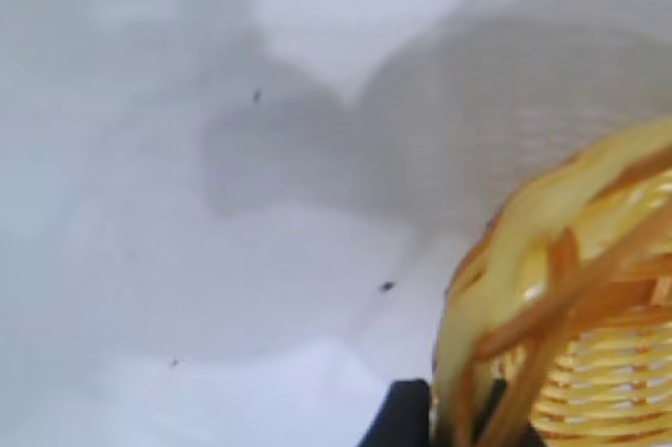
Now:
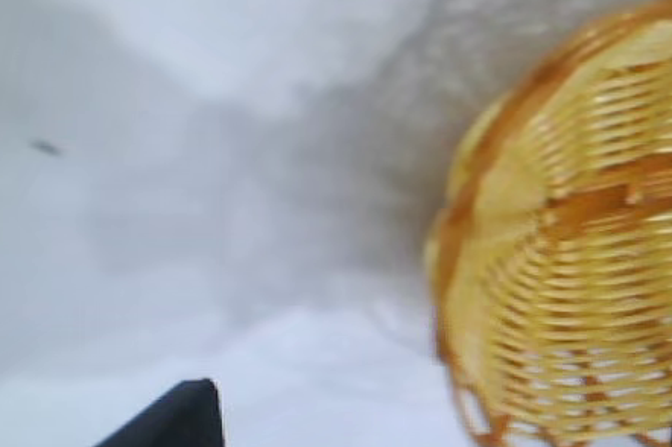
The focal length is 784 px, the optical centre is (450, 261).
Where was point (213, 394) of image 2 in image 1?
on the gripper
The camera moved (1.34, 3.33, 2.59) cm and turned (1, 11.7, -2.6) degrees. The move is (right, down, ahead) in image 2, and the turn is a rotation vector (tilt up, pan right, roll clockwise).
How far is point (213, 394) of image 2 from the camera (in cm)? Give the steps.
Match in image 1: it moves with the camera, so can't triangulate
Estimated depth ≈ 11.5 cm
